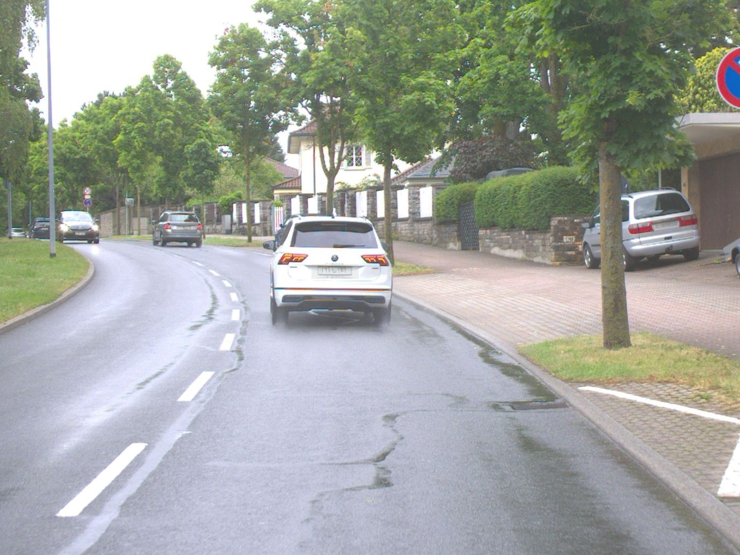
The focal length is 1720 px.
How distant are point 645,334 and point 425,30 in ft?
85.8

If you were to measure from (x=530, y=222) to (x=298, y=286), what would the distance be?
25202mm

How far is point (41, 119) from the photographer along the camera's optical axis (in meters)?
68.3

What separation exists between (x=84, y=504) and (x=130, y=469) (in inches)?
51.4

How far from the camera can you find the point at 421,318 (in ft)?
84.8

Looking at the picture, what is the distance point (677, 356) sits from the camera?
56.9 feet

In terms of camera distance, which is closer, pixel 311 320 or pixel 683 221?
pixel 311 320

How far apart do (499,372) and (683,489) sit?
7.55 metres

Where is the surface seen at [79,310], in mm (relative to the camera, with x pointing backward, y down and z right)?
(-27958, 523, -4695)

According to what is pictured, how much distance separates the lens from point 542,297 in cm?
2929

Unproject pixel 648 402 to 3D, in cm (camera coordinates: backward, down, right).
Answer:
(-1418, 102, 230)

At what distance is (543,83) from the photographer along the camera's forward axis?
5907 centimetres

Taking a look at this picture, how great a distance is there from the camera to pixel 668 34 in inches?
700

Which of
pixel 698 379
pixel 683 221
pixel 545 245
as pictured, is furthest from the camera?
pixel 545 245

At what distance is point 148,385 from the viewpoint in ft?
51.6

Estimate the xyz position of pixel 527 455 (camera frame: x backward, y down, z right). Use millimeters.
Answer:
(-11504, 1181, 1052)

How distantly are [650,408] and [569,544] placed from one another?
18.3 feet

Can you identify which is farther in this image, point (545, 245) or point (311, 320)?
point (545, 245)

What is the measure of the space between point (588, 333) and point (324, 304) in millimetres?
5755

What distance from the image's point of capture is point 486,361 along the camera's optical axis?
1853cm

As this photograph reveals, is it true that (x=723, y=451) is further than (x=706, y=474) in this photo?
Yes

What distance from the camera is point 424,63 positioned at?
44.7m

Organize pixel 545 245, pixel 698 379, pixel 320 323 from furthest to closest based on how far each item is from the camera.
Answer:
pixel 545 245 > pixel 320 323 > pixel 698 379
